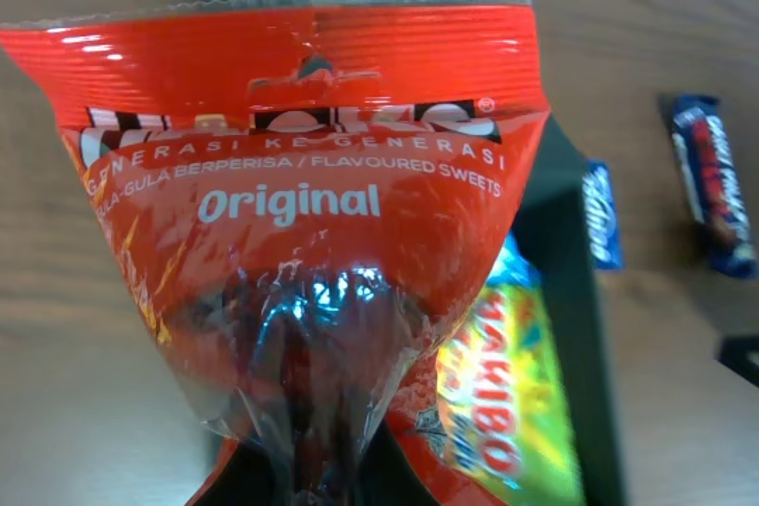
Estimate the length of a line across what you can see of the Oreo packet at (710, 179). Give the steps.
Real size ~ 14.2 cm
Edges: (689, 94), (734, 275)
Apparent size = sqrt((734 - 689)**2 + (275 - 94)**2) = 187 px
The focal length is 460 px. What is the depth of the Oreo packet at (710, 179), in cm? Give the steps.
Depth = focal length * real size / apparent size = 460 * 14.2 / 187 = 34.9 cm
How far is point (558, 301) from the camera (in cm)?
25.9
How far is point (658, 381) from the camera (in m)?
0.326
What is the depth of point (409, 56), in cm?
10.0
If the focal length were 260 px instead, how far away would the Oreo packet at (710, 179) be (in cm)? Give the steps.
Depth = focal length * real size / apparent size = 260 * 14.2 / 187 = 19.7 cm
